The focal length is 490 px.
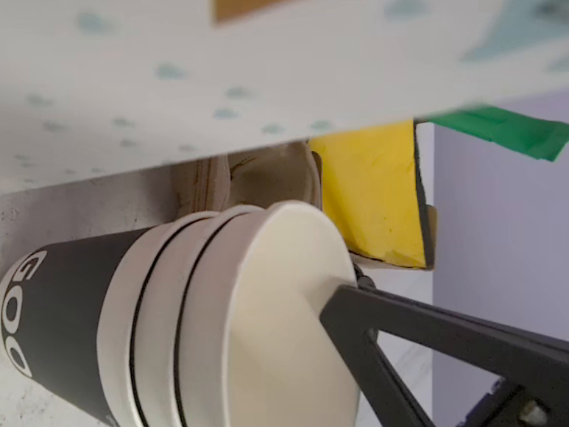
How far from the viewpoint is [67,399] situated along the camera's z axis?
0.598ft

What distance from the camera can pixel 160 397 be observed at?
142mm

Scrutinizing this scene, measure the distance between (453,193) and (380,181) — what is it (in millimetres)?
313

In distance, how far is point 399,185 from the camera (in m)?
0.53

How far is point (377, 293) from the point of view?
197 millimetres

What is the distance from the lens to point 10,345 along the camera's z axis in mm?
201

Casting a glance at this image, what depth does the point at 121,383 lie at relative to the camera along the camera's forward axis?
0.15m

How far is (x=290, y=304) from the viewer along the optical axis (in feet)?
0.66

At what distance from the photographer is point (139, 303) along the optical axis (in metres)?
0.15

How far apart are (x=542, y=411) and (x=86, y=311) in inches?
5.56

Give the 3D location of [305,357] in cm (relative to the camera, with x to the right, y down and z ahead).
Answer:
(0.6, 5.1, 20.1)

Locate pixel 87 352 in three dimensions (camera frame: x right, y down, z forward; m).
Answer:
(-0.068, 0.045, 0.161)

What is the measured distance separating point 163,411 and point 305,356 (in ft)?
0.23

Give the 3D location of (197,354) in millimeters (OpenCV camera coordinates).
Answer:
(-24, 36, 135)

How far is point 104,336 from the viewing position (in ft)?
0.51

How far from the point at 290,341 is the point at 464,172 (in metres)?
0.63
